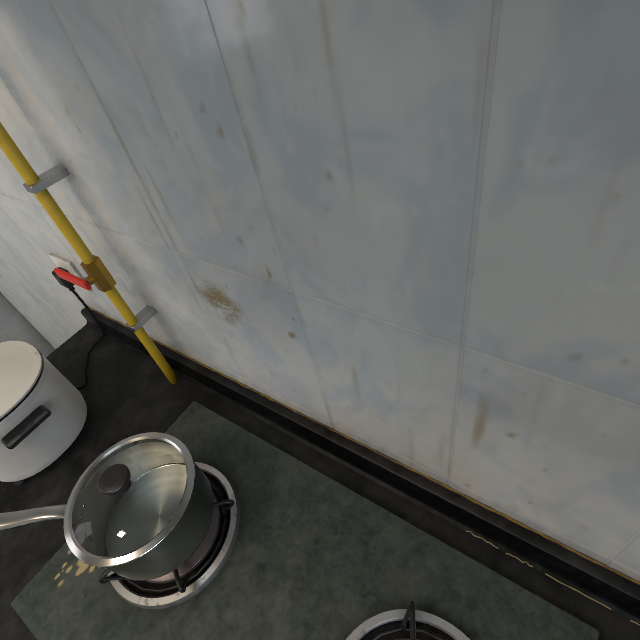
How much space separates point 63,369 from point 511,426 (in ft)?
3.160

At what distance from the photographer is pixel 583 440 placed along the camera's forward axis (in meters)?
0.389

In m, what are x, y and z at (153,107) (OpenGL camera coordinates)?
(-0.158, 0.201, -0.404)

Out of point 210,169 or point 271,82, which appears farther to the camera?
point 210,169

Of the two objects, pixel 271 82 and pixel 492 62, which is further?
pixel 271 82

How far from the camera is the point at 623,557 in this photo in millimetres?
488

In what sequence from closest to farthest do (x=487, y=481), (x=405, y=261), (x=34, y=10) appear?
(x=405, y=261) → (x=34, y=10) → (x=487, y=481)

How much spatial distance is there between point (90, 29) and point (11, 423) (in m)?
0.624

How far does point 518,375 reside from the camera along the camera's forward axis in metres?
0.378

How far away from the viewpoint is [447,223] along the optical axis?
31.0 cm

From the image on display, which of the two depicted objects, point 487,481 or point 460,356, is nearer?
point 460,356

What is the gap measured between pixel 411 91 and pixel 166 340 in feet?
2.512

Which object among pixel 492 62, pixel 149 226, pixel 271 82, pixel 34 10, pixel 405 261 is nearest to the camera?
pixel 492 62

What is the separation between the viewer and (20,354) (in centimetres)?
77.8

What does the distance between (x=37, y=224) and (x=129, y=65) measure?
0.604 m

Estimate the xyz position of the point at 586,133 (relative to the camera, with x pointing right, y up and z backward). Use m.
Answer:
(0.140, 0.098, -0.224)

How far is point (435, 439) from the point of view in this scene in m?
0.543

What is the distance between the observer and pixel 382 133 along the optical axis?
0.290 metres

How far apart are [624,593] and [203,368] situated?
72.8cm

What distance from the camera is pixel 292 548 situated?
62.8 centimetres

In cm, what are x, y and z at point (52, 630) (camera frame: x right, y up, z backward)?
(-38.1, -44.3, -60.8)

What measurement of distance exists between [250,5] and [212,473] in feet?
2.154

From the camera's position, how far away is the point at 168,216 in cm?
53.1
